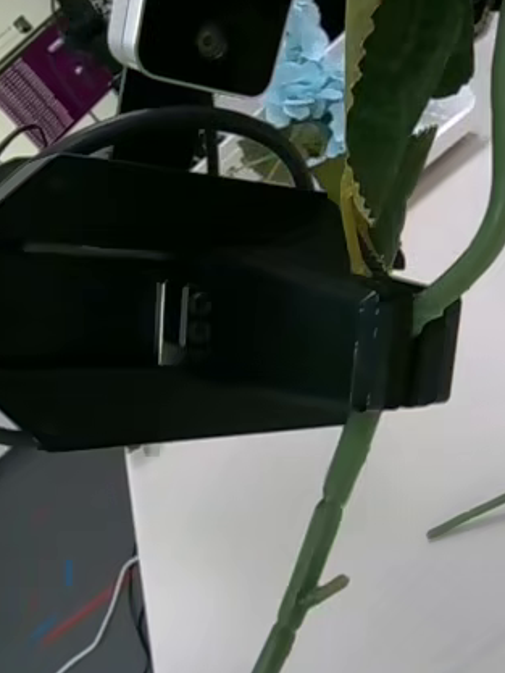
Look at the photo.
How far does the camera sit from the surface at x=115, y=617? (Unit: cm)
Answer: 171.3 cm
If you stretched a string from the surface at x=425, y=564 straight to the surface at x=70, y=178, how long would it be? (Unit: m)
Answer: 0.360 m
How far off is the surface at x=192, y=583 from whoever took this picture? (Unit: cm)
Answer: 52.8 cm
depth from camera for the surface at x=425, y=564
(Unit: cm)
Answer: 40.8 cm
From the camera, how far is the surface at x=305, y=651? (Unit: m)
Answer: 0.419 m
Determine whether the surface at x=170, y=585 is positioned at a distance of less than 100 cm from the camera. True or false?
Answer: true
